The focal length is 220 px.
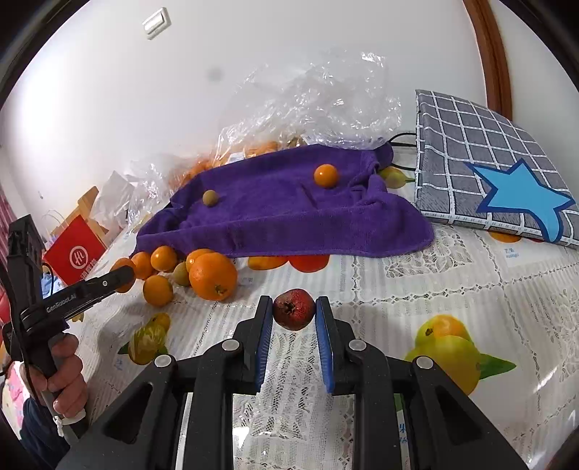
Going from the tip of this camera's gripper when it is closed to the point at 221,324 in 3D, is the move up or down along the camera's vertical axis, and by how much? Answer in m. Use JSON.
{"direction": "down", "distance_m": 0.029}

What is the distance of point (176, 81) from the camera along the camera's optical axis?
1.382 feet

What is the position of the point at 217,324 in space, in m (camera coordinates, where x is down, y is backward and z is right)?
(0.066, -0.172, -0.064)

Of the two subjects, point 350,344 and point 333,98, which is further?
point 333,98

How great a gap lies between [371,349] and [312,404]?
0.067 metres

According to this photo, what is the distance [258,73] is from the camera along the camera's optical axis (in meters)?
0.352

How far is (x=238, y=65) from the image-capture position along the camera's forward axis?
0.393 m

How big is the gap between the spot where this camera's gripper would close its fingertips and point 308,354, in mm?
36

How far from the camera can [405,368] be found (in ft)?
0.214

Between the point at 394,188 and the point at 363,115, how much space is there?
0.146m

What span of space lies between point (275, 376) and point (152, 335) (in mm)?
137

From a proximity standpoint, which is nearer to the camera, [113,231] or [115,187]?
[115,187]

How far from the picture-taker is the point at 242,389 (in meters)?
0.062

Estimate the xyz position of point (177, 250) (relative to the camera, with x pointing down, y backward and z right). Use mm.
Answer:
(6, -250, -144)

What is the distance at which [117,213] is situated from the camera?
21.58 inches

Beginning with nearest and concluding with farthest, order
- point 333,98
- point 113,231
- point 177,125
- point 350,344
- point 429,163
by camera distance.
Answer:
1. point 350,344
2. point 429,163
3. point 333,98
4. point 177,125
5. point 113,231

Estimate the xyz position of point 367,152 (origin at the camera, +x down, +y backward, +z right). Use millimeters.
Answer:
(-122, -262, 96)

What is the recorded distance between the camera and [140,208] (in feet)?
1.369

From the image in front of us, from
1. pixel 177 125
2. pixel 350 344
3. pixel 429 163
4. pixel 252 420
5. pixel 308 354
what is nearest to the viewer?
pixel 350 344

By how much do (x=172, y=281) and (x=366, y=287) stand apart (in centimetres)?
21.1

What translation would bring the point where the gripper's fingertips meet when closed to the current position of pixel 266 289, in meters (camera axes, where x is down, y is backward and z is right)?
(0.000, -0.059, -0.025)

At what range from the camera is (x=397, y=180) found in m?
0.263

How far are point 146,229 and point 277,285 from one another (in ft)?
0.802

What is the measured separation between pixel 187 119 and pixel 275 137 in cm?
29.3

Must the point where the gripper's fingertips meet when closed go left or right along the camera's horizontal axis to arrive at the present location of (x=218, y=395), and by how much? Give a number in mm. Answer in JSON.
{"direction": "left", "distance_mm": 22}

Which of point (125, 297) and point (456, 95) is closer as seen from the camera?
point (125, 297)

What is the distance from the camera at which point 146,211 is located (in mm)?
426
